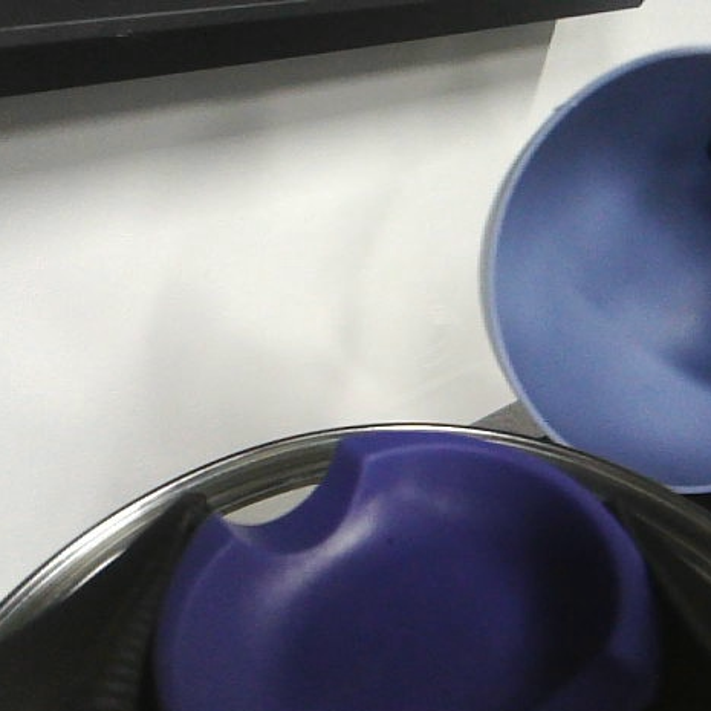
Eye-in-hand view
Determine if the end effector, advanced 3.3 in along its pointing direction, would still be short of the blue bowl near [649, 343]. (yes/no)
yes
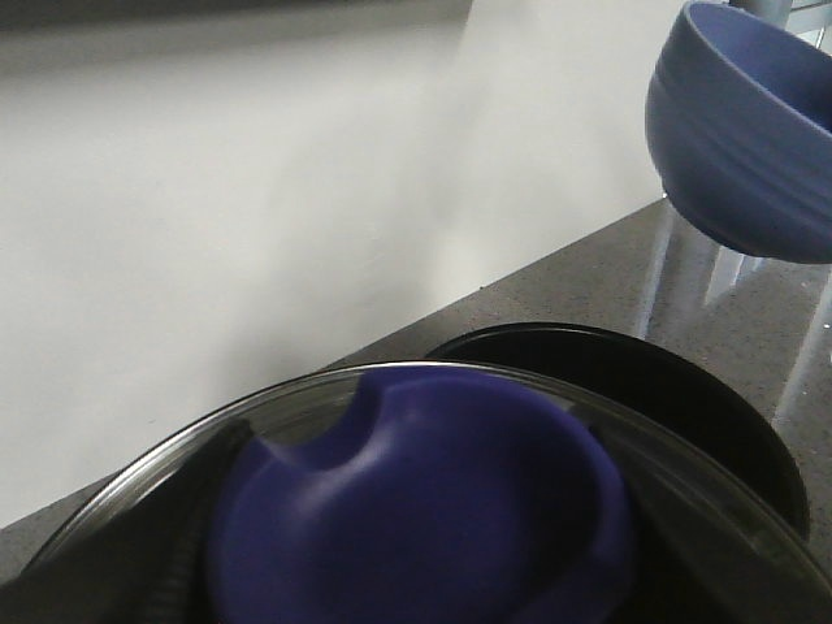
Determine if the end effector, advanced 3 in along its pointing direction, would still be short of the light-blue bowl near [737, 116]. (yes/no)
yes
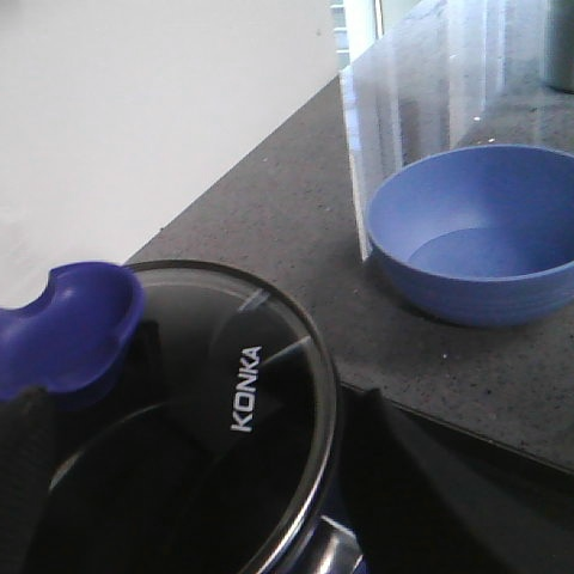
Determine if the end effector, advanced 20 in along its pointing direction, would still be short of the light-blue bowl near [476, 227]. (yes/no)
no
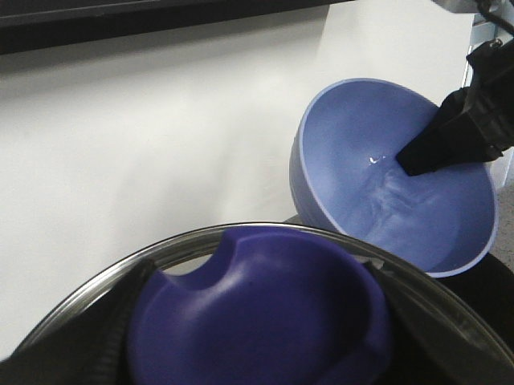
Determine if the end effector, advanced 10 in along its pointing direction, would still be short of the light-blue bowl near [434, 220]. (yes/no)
no
